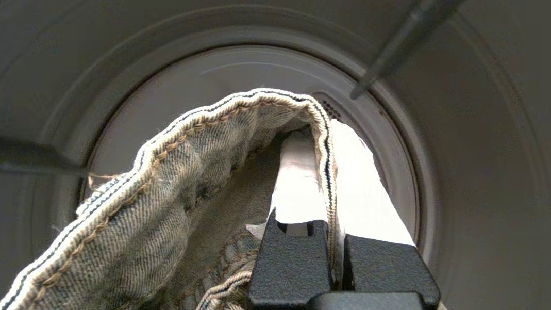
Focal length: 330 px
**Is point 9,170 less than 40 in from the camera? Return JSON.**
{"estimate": true}

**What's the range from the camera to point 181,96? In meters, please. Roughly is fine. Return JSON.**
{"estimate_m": 0.65}

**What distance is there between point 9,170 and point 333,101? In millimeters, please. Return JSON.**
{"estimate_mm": 524}

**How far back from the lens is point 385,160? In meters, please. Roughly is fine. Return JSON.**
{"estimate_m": 0.62}

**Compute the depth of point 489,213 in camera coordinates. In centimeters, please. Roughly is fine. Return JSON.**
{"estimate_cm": 47}

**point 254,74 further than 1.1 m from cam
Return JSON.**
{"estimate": false}

